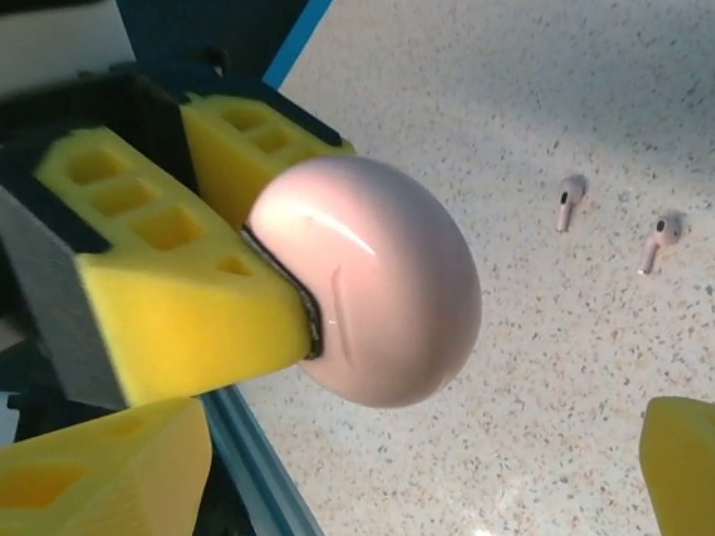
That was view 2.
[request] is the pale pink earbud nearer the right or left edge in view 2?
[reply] right
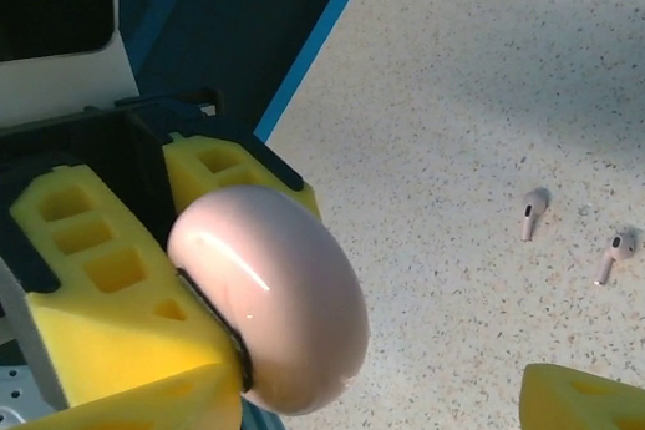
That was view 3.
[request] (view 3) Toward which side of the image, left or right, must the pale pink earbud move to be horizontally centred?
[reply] left
